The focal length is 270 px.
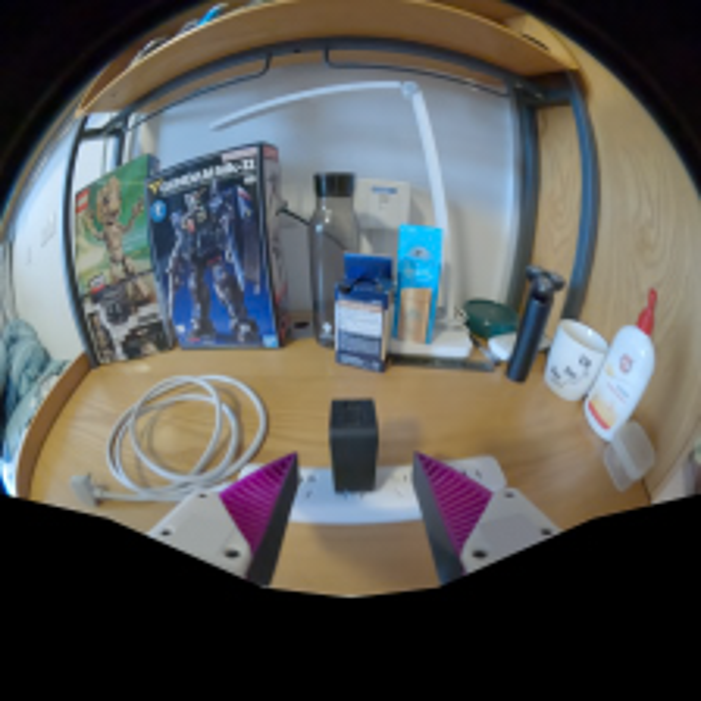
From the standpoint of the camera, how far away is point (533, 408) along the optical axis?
295 mm

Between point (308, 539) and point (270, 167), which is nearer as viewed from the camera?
point (308, 539)

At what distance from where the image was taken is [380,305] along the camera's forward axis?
1.029ft

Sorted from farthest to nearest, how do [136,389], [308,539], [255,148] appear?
[136,389] → [255,148] → [308,539]

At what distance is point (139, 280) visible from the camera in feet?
1.117

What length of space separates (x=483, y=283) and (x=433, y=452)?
435 millimetres

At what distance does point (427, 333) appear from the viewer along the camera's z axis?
373mm

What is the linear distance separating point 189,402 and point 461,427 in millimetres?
337

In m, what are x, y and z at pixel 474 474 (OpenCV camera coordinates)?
(0.104, 0.105, 0.197)

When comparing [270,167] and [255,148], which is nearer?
[255,148]

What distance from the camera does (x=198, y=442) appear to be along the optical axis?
25.6cm

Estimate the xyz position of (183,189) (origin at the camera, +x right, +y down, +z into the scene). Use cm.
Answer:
(-22.2, -21.2, 26.1)

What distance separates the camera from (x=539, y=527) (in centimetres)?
6.3

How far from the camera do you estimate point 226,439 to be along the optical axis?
264 millimetres

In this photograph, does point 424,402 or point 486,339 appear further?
point 486,339

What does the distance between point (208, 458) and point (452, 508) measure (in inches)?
9.26

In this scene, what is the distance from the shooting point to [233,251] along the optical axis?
32.2 cm

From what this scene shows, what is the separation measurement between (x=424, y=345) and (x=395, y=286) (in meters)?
0.094

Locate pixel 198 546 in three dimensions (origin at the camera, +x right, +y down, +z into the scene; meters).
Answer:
(-0.050, 0.064, 0.060)

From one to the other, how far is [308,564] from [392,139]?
602mm

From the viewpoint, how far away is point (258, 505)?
0.096 metres

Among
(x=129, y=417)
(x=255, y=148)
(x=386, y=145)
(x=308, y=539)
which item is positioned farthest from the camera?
(x=386, y=145)

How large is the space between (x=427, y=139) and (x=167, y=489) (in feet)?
1.670
